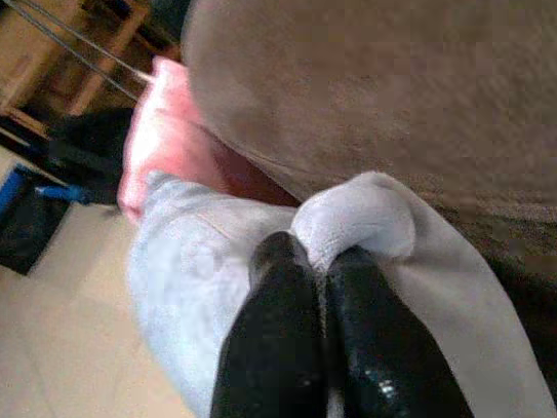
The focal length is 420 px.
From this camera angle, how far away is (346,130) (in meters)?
0.179

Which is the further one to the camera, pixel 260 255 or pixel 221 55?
pixel 221 55

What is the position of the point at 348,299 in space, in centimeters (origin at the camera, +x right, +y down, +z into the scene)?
(1.2, 1.6, 7.1)

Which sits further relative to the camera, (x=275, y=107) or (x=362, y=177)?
(x=275, y=107)

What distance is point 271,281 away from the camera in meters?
0.073

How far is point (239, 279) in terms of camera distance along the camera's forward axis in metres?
0.137

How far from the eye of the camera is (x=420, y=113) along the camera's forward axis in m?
0.140

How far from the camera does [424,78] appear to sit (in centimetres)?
13.5

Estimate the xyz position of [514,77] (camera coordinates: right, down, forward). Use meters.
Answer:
(0.065, -0.036, 0.113)

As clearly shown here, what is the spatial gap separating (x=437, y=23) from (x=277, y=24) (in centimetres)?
9.7

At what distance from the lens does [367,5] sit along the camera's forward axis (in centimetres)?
15.4

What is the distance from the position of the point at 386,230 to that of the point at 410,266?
1.5 cm

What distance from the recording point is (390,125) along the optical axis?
0.156 meters

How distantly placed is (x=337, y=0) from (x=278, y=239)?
0.121m

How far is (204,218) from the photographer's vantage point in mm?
203

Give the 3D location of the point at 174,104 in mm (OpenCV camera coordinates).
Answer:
(-99, -100, 397)

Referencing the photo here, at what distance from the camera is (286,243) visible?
0.088 m

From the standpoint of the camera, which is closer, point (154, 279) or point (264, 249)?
point (264, 249)

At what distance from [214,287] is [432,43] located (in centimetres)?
10.7

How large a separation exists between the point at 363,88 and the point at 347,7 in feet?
0.108

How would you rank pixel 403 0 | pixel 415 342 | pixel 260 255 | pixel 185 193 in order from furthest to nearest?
pixel 185 193
pixel 403 0
pixel 260 255
pixel 415 342

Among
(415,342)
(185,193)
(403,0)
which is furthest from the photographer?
(185,193)

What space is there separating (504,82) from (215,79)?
0.650 feet
